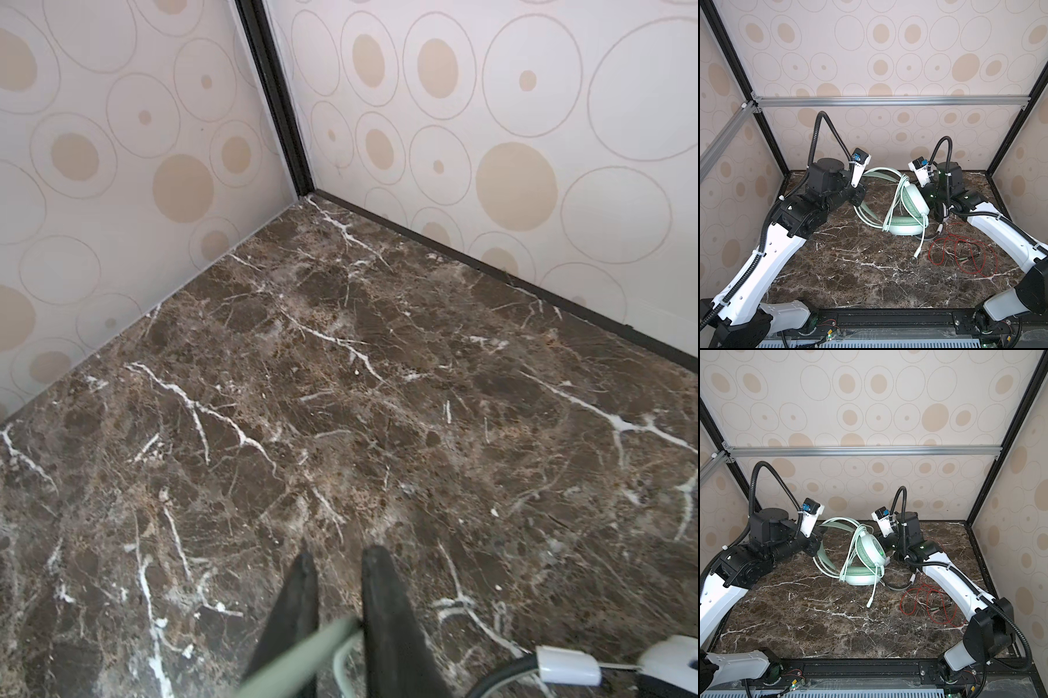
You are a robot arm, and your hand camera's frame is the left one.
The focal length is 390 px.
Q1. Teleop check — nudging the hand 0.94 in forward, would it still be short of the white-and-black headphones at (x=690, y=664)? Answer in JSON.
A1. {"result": true}

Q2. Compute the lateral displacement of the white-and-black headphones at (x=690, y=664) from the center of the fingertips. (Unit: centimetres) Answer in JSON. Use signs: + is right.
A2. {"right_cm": 19.7}

